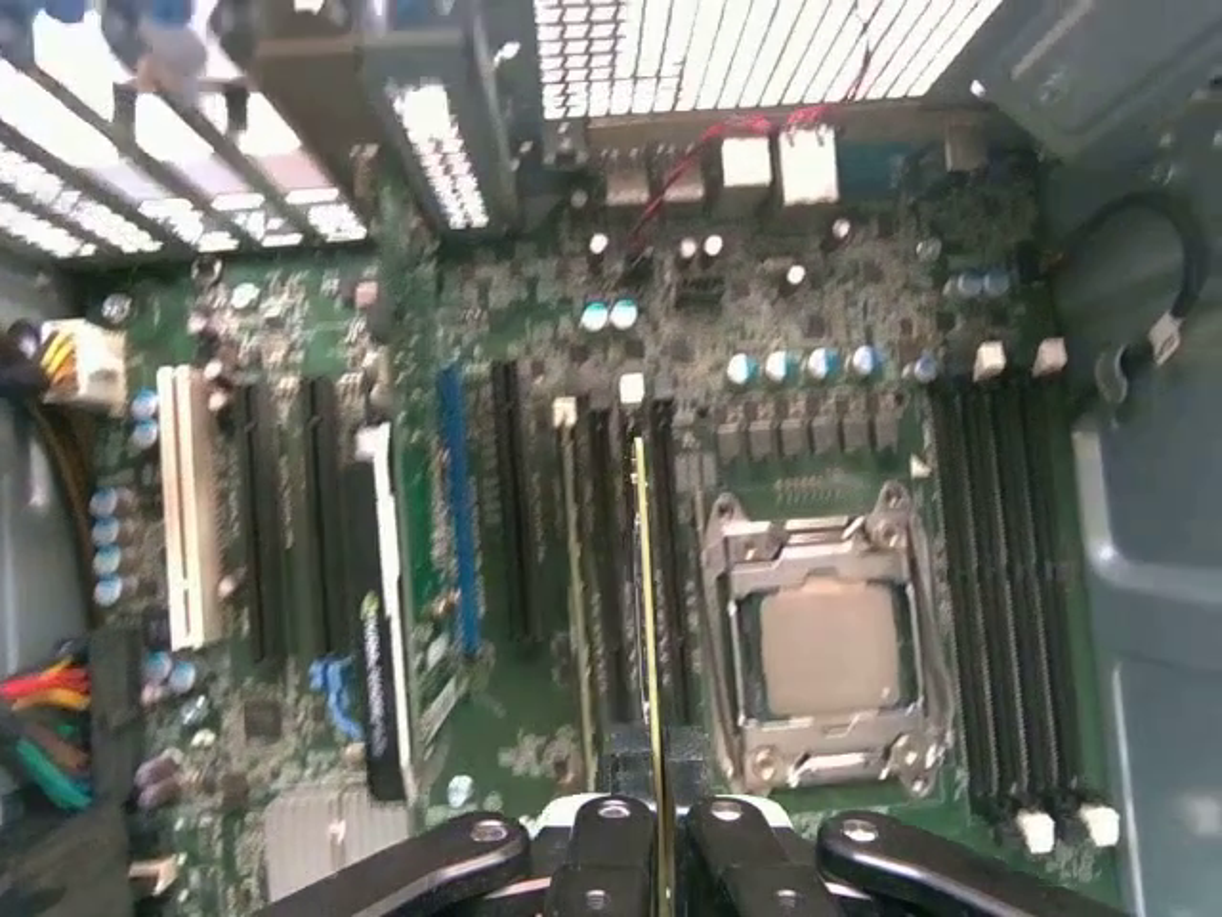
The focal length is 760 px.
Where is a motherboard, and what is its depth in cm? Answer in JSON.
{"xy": [673, 511], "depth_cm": 24.7}
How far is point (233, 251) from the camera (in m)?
0.243
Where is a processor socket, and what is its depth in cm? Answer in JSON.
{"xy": [829, 677], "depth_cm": 24.0}
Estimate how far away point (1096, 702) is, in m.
0.247
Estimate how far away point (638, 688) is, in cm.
24.2
